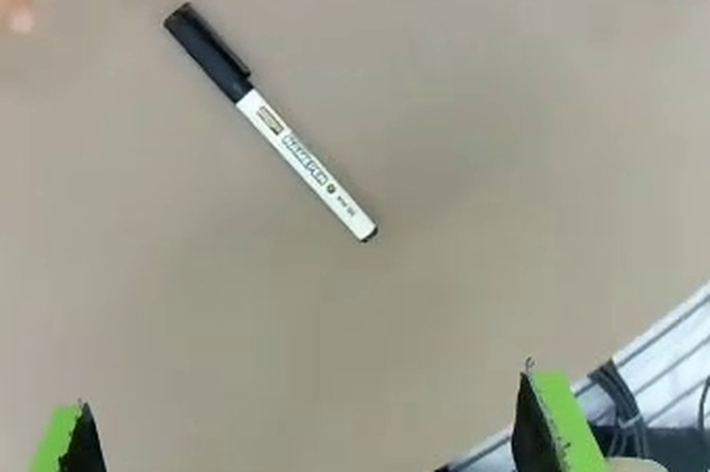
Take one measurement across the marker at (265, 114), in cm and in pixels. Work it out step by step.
Physical size ≈ 13.8 cm
Edges: (173, 12), (374, 235)
Size in pixels = √((374 - 173)² + (235 - 12)²) = 300 px
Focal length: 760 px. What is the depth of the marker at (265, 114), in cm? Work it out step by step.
Distance = focal length × physical size / size in pixels = 760 × 13.8 / 300 = 35.0 cm
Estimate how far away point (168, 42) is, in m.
0.348
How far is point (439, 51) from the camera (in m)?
0.328
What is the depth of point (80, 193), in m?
0.371
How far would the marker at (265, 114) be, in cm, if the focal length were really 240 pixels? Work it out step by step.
Distance = focal length × physical size / size in pixels = 240 × 13.8 / 300 = 11.0 cm
